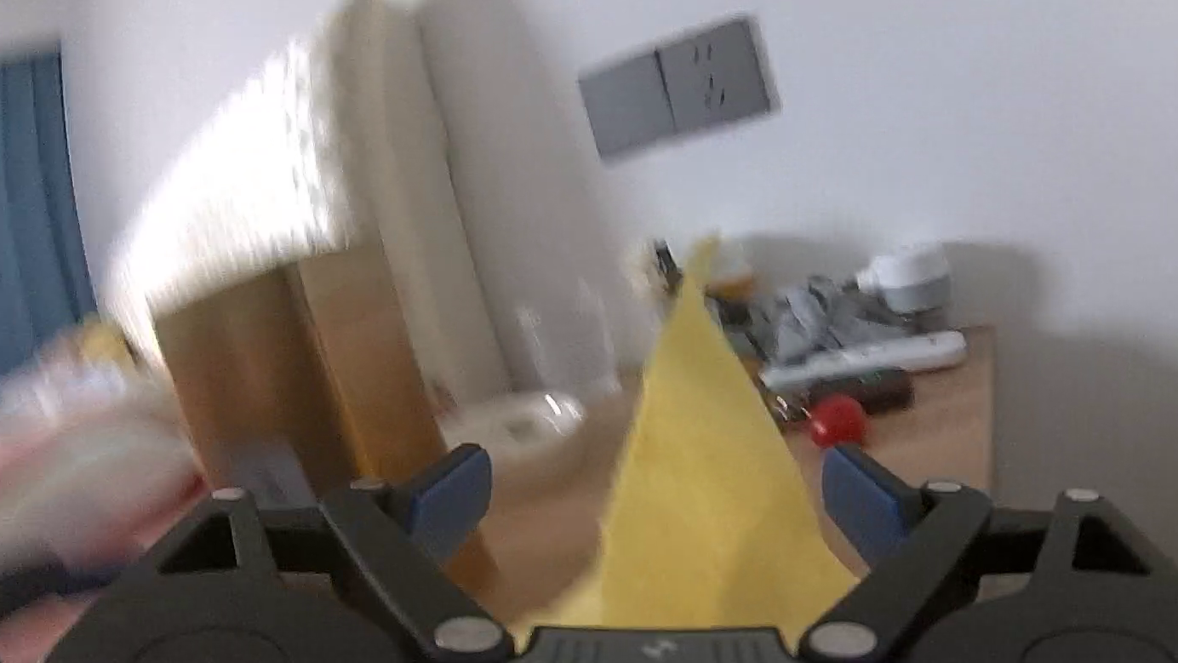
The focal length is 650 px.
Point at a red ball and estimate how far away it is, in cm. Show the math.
Pixel: (837, 420)
Endpoints: (809, 423), (866, 417)
Size in the image = √((866 − 809)² + (423 − 417)²) = 57 px
Real size ≈ 3.1 cm
Distance from the camera = focal length × real size / size in the image = 650 × 3.1 / 57 = 35.4 cm
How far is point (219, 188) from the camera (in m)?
0.79
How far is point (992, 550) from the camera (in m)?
0.07
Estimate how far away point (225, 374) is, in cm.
21.5
